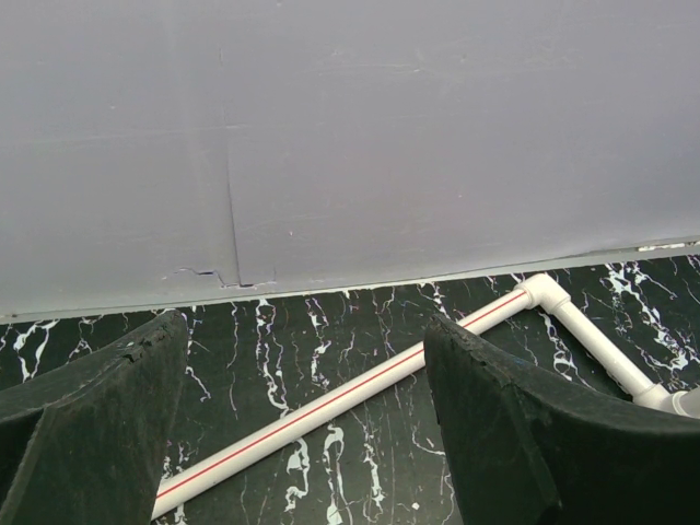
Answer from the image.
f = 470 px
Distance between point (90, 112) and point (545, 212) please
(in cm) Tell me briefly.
Roughly 51.0 cm in a straight line.
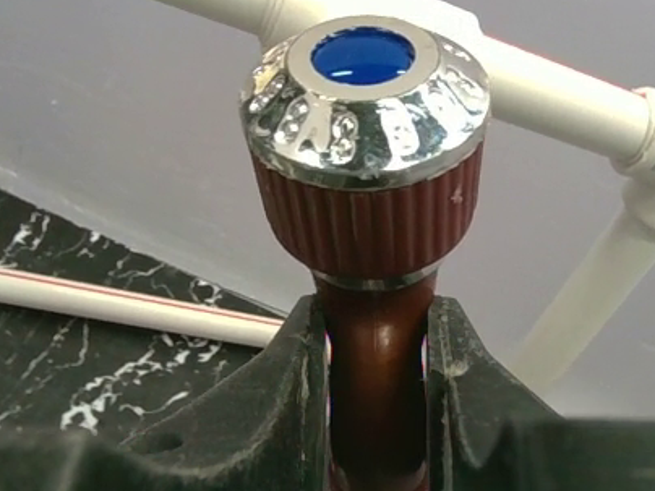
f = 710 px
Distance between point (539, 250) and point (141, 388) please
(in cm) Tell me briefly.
Roughly 33.3 cm in a straight line.
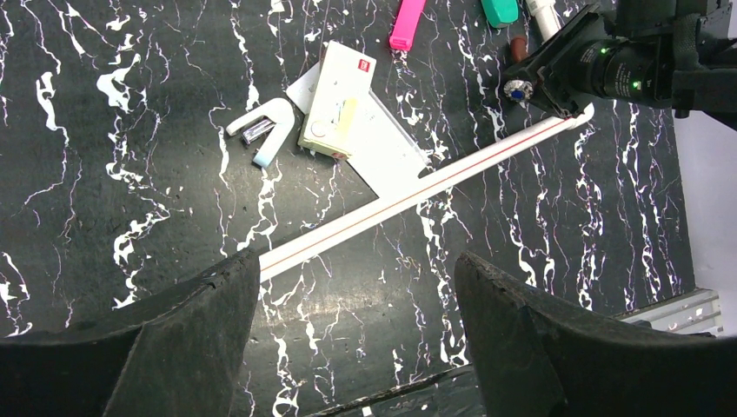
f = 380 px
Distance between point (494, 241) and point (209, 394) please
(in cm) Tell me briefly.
Roughly 45.6 cm in a straight line.
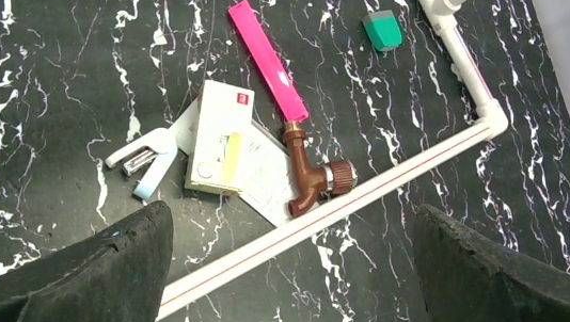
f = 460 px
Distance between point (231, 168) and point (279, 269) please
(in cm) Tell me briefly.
Roughly 12.5 cm in a straight line.
